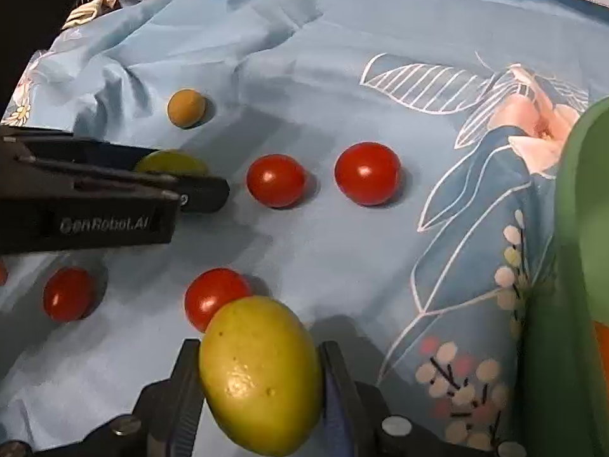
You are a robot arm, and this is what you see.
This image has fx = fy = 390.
### Asked which side of the red tomato @ column 366, row 172 the yellow-green fruit @ column 261, row 376 is on, which answer would be the truth, right or left?
[a] left
[b] right
a

### Suppose a radar at the camera lens pinged once. Would the echo off the yellow-green fruit @ column 261, row 376 arrive after the echo off the red tomato @ column 366, row 172?
[a] yes
[b] no
b

### If you sort the yellow-green fruit @ column 261, row 376 and the red tomato @ column 366, row 172 by x ascending, which is at index 0, the red tomato @ column 366, row 172 or the yellow-green fruit @ column 261, row 376?
[a] the red tomato
[b] the yellow-green fruit
b

### If the photo were rotated 90 degrees clockwise, which would be further right: the red tomato @ column 366, row 172 or the yellow-green fruit @ column 261, row 376?
[a] the yellow-green fruit
[b] the red tomato
b

### Sorting the yellow-green fruit @ column 261, row 376 and the red tomato @ column 366, row 172 by pixel row counted from the top, largest first, which ends up first in the list: the yellow-green fruit @ column 261, row 376 or the red tomato @ column 366, row 172?
[a] the red tomato
[b] the yellow-green fruit
b

